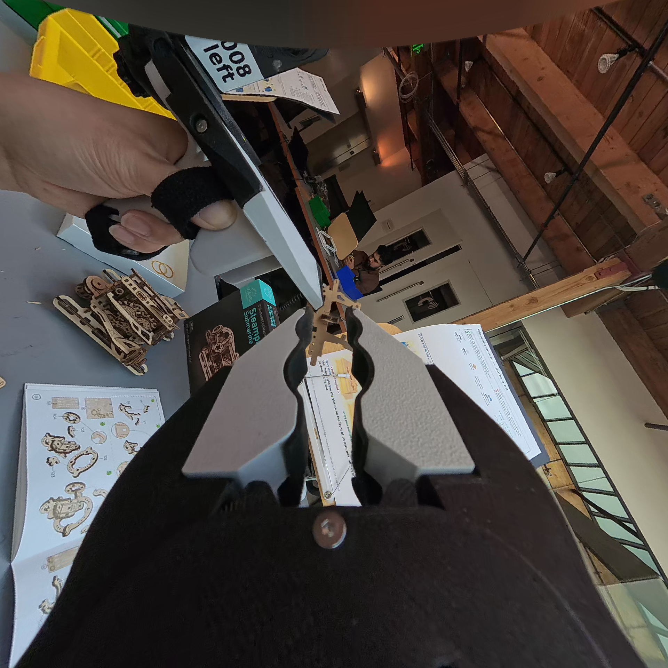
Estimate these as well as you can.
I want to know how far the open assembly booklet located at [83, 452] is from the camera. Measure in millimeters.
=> 288 millimeters
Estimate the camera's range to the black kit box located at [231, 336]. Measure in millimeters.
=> 449 millimeters
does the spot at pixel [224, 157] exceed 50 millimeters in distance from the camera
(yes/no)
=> yes
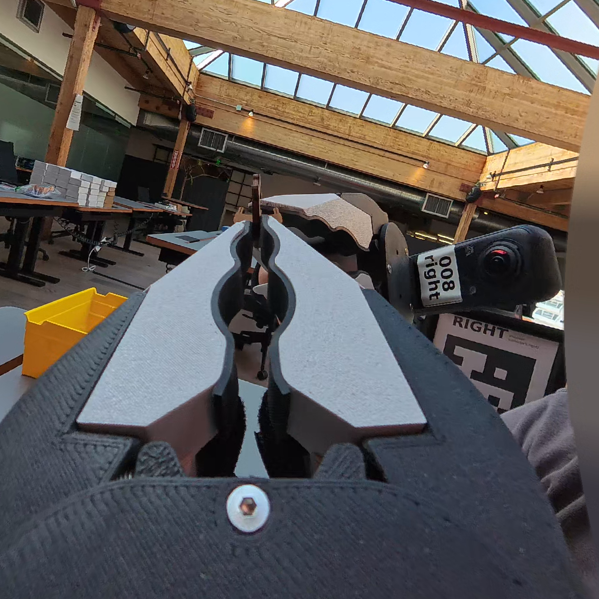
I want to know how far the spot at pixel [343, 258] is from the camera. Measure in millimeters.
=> 240 millimeters
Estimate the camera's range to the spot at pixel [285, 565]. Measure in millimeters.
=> 50 millimeters
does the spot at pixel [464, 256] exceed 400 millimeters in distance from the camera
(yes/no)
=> no
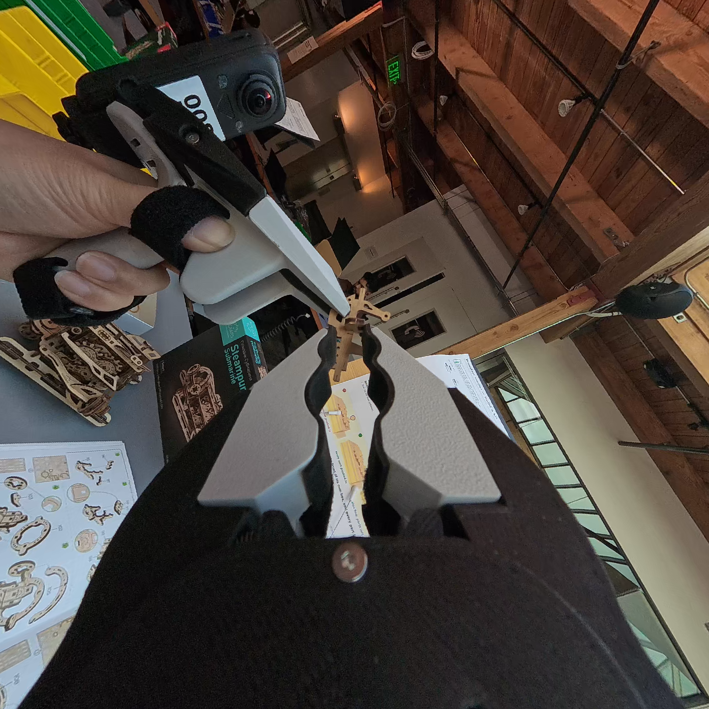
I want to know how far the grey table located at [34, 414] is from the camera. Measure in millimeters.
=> 304 millimeters
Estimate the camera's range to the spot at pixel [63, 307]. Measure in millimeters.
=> 145 millimeters
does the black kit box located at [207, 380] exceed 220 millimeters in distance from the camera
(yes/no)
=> yes
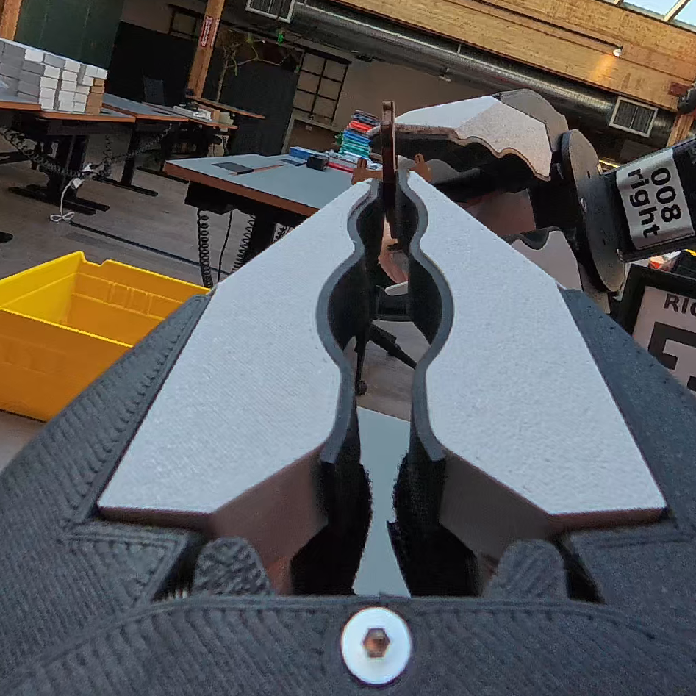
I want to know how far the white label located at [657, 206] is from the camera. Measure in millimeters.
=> 243 millimeters
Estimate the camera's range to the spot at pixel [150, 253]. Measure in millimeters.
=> 3727 millimeters
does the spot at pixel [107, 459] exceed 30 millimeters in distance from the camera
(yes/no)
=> yes
